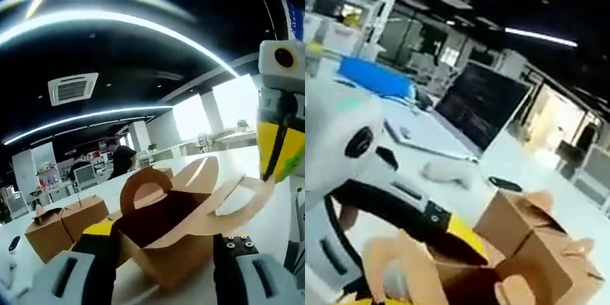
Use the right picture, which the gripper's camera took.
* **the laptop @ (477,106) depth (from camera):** 88 centimetres.
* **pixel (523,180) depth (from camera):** 90 centimetres.
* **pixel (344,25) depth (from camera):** 193 centimetres.
